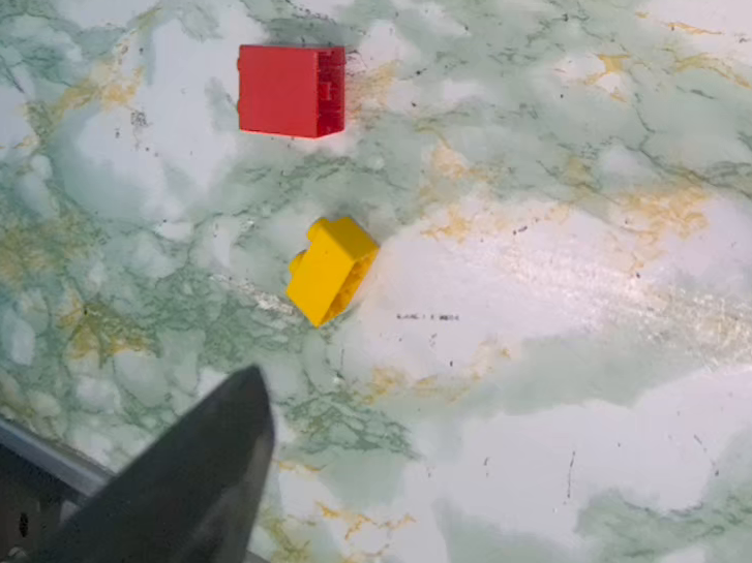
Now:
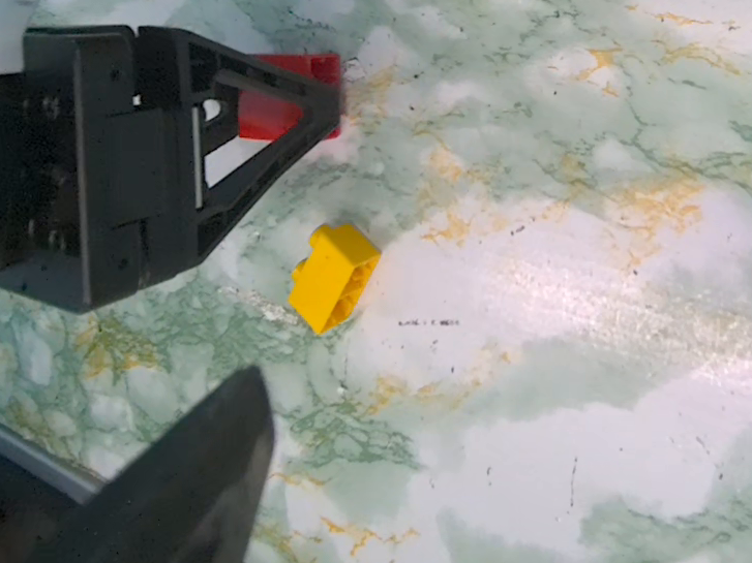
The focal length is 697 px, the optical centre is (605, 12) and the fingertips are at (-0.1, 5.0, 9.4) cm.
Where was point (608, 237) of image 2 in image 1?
[612, 239]
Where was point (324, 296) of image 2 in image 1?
[322, 288]
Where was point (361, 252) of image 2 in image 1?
[361, 246]
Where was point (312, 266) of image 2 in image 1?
[311, 258]
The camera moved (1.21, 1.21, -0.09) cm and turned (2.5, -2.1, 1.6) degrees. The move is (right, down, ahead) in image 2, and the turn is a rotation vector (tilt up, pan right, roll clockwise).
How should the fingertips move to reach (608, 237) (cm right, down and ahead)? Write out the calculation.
In image 1: (612, 239)
Lens distortion: small
Without the rotation = (612, 239) rotated by (-2.5, 2.1, -1.6) degrees = (645, 273)
Shift in x = 645 - 608 = 37 px
Pixels from centre = 645 - 605 = 40 px
Depth = (focal length * move right - pixels from centre * move ahead) / shift = (697 * 1.21 - 40 * (-0.09)) / 37 = (843.37 - (-3.6)) / 37 = 846.97 / 37 = 22.9 cm
Right of the camera ≈ 0.1 cm
Down from the camera ≈ 7.0 cm
Offset = (right, down, depth) - fingertips = (0.1, 7.0, 22.9) - (-0.1, 5.0, 9.4) = (0.2, 2.0, 13.5) cm
Between the fingers? no
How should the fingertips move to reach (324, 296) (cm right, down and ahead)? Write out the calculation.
In image 1: (322, 288)
Lens distortion: small
Without the rotation = (322, 288) rotated by (-2.5, 2.1, -1.6) degrees = (355, 327)
Shift in x = 355 - 324 = 31 px
Pixels from centre = 355 - 605 = -250 px
Depth = (focal length * move right - pixels from centre * move ahead) / shift = (697 * 1.21 - (-250) * (-0.09)) / 31 = (843.37 - 22.5) / 31 = 820.87 / 31 = 26.5 cm
Right of the camera ≈ -10.8 cm
Down from the camera ≈ 10.2 cm
Offset = (right, down, depth) - fingertips = (-10.8, 10.2, 26.5) - (-0.1, 5.0, 9.4) = (-10.7, 5.2, 17.1) cm
Between the fingers? no
